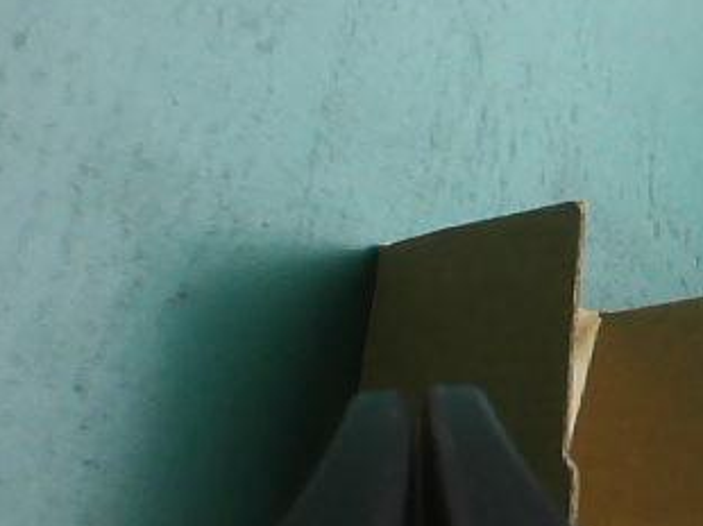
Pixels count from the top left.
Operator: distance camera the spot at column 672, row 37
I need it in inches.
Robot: 18 inches
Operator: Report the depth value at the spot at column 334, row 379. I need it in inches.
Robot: 13 inches
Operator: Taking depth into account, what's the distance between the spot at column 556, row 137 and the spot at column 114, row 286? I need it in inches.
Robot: 7 inches
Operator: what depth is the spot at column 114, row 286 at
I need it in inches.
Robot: 12 inches
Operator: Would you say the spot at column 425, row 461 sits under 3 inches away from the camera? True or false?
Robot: false
